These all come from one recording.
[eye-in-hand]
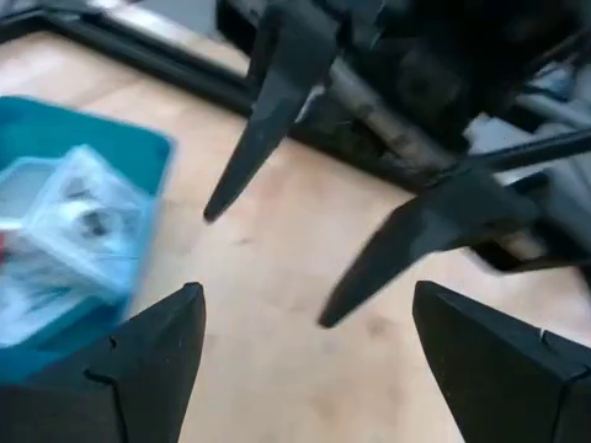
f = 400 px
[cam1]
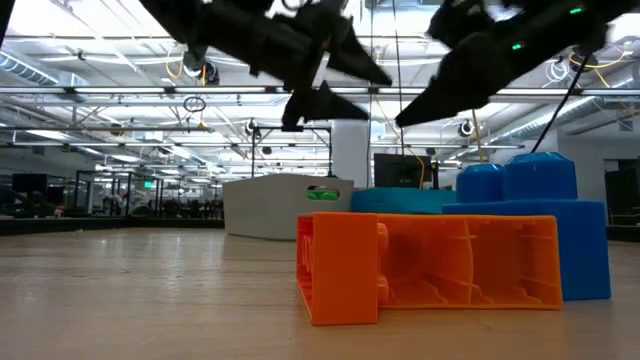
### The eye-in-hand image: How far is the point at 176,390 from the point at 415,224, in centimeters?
About 10.1 cm, straight-line.

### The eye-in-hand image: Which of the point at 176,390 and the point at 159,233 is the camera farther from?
The point at 159,233.

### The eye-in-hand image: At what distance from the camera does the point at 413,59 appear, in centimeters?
15.3 cm from the camera.

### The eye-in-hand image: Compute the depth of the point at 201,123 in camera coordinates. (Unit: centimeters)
Roughly 44.1 cm.

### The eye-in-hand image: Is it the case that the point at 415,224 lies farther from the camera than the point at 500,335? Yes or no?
Yes

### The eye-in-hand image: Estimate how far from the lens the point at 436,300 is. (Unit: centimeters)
Somewhere near 9.6 cm.

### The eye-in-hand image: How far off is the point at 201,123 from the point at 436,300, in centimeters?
39.4 cm or so.

